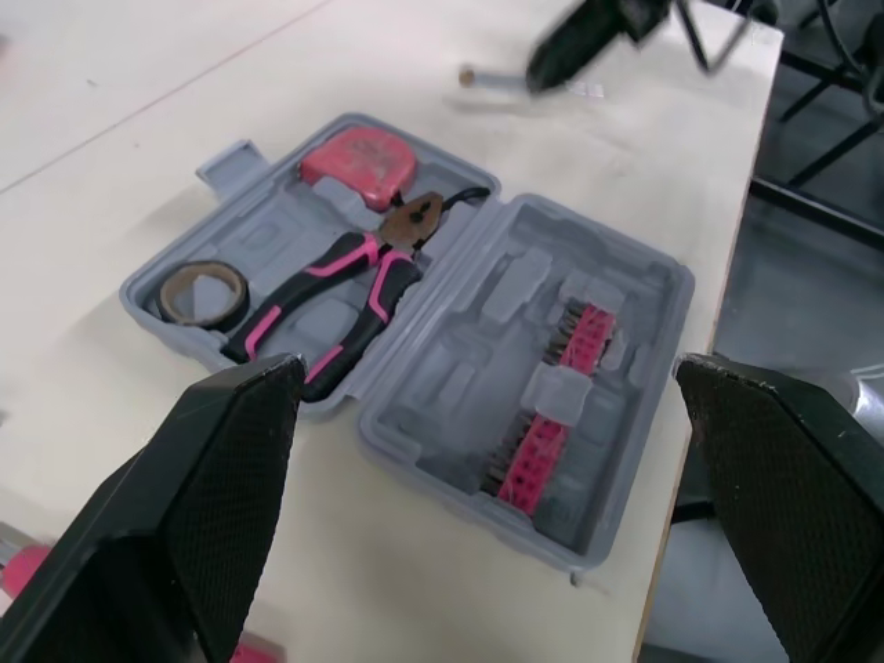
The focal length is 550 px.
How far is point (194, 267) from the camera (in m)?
0.276
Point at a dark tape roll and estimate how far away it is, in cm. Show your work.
Pixel: (180, 279)
Edges: (159, 286), (248, 301)
Span in pixels = √((248 − 159)² + (301 − 286)²) = 90 px
Actual span ≈ 4.4 cm
Distance = focal length × actual span / span in pixels = 550 × 4.4 / 90 = 26.9 cm
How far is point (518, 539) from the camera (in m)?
0.217
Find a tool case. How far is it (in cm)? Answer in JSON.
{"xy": [444, 383], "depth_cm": 26.3}
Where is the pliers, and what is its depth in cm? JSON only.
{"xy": [391, 247], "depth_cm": 30.2}
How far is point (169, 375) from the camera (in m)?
0.250
